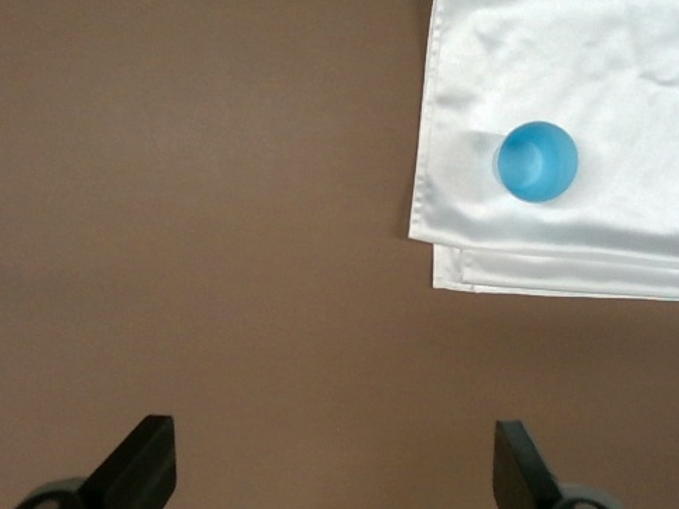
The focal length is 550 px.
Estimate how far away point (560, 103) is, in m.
0.58
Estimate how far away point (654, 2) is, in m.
0.56
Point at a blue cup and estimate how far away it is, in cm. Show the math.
Position in the image: (539, 155)
Endpoints: (509, 190), (566, 132)
Size in pixels = √((566 - 509)² + (190 - 132)²) = 81 px
Actual size ≈ 7.8 cm
Depth = focal length · actual size / size in pixels = 550 · 7.8 / 81 = 53.0 cm
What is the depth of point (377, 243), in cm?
60.6
